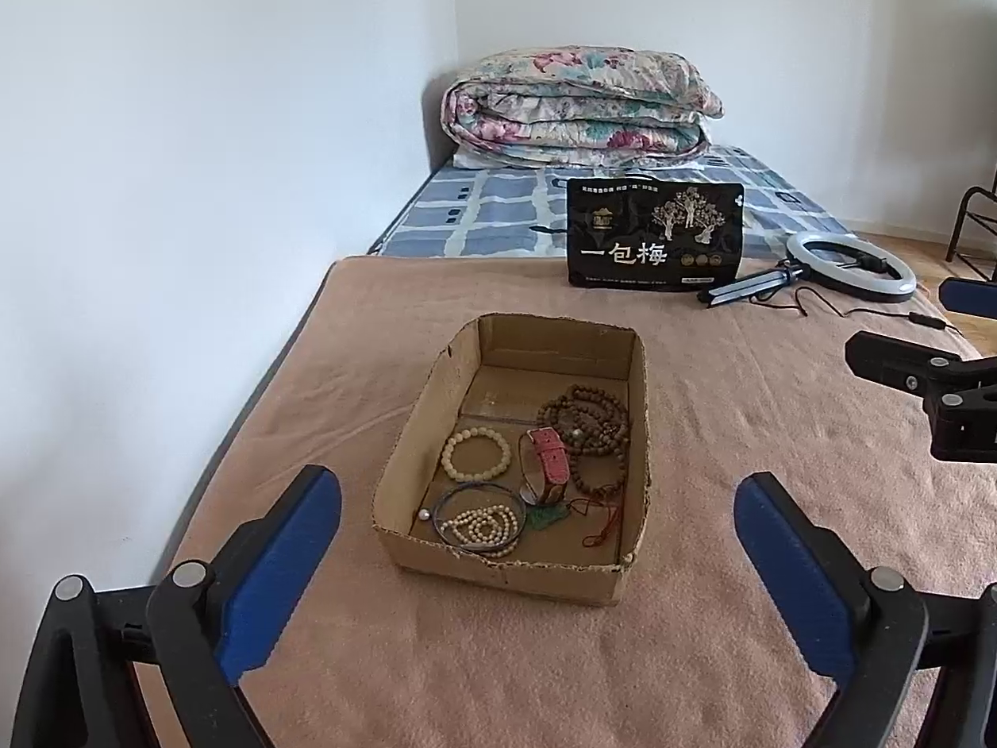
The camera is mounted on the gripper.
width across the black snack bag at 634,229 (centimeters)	14.9
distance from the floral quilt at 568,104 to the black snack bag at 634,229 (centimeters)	72.2
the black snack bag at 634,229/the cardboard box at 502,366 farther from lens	black snack bag
